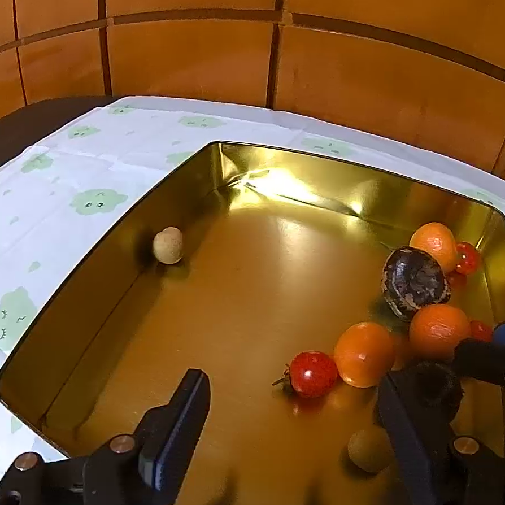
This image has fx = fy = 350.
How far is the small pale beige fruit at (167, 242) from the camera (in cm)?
25.5
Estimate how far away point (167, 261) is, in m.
0.241
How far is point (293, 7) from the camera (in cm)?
39.4
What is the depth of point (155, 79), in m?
0.543
